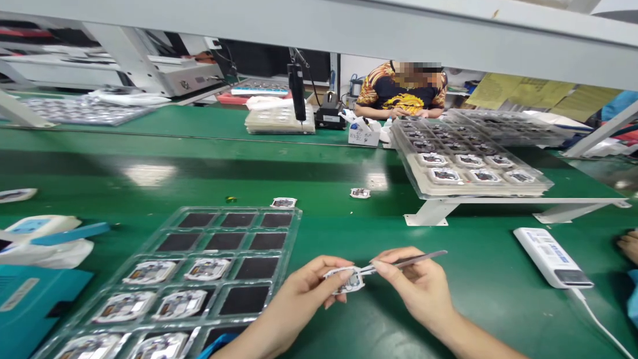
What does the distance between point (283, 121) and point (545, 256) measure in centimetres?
92.4

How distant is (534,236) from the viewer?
0.28m

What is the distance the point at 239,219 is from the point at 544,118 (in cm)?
115.0

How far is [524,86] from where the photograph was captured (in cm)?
40.4

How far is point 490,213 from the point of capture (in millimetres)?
369

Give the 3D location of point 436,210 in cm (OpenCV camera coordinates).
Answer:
(22.0, 7.9, 30.0)

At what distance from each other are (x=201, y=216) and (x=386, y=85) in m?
1.11

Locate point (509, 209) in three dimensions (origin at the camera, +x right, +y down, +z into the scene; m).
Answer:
(0.485, 0.105, 0.356)

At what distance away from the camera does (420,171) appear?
27.3 centimetres

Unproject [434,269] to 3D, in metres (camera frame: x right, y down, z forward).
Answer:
(0.134, 0.143, 0.185)

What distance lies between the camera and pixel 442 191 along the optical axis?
23.6 cm

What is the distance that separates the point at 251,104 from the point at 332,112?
0.37 meters

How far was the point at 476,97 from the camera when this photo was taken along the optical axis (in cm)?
45.5

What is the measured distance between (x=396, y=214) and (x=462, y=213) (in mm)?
177

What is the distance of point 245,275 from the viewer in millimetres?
336

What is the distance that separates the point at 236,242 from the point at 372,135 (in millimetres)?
554

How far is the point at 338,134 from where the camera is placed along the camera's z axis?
76.7cm

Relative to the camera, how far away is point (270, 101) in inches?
36.74
